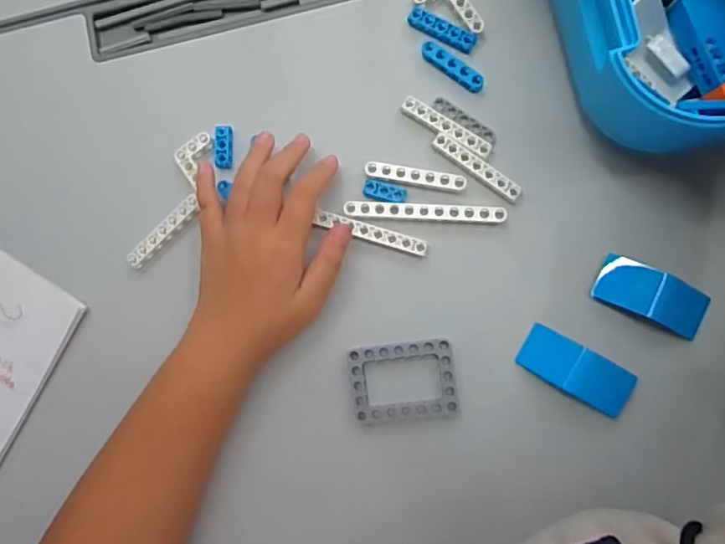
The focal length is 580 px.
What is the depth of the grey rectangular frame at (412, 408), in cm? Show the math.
Endpoints: (350, 386), (454, 376)
True span ≈ 7.1 cm
Span in the image = √((454 − 350)² + (386 − 376)²) = 104 px
Distance = focal length × true span / span in the image = 580 × 7.1 / 104 = 39.6 cm
